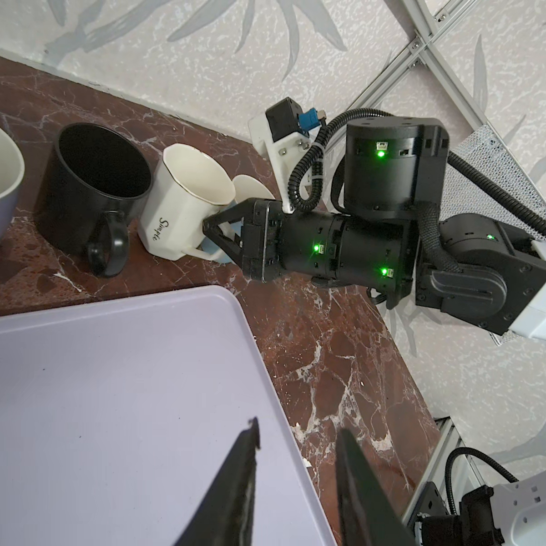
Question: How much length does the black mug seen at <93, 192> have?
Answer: About 121 millimetres

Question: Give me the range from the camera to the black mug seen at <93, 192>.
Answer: About 259 millimetres

